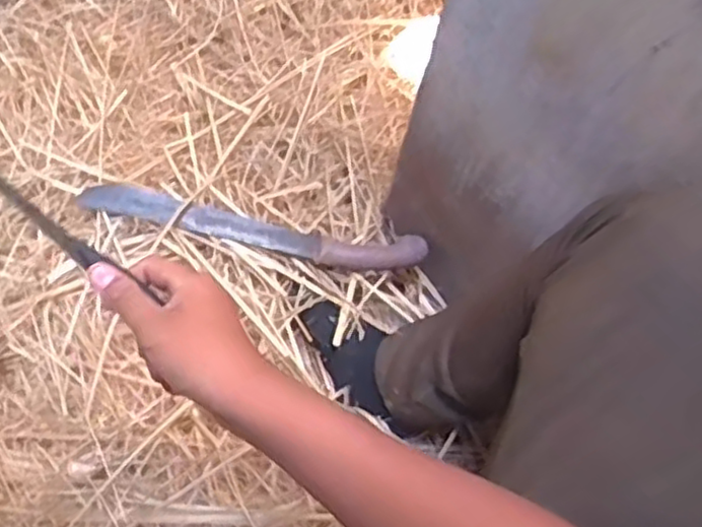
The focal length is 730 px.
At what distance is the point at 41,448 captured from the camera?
2.486 feet

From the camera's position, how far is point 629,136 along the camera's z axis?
0.584 m

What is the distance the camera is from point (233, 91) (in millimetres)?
945

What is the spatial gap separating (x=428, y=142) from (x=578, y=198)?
0.182 meters

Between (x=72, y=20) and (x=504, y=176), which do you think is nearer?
(x=504, y=176)

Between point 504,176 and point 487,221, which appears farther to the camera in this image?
point 487,221

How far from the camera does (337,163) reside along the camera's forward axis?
0.964 m

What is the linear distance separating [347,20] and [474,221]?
1.382 ft

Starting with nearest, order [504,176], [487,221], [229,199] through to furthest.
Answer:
[504,176], [487,221], [229,199]

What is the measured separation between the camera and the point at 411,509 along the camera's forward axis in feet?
1.363

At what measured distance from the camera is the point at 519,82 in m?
0.623

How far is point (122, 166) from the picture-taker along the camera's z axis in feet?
2.854

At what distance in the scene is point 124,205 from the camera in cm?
82.6

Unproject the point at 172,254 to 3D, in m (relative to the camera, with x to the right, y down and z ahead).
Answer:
(-0.203, -0.010, 0.803)

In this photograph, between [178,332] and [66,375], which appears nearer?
[178,332]

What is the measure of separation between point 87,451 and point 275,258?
29.6 cm

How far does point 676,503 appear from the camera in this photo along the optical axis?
444 mm

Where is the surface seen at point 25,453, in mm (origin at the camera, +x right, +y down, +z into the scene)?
(-352, 206, 755)

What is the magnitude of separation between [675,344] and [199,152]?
23.01 inches

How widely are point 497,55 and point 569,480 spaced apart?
0.341 meters

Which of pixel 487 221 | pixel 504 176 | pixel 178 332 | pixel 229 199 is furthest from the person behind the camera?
pixel 229 199

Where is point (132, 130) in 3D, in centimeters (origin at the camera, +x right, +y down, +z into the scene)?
(-27.5, -16.7, 87.7)

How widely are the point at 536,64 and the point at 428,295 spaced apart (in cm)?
40.2
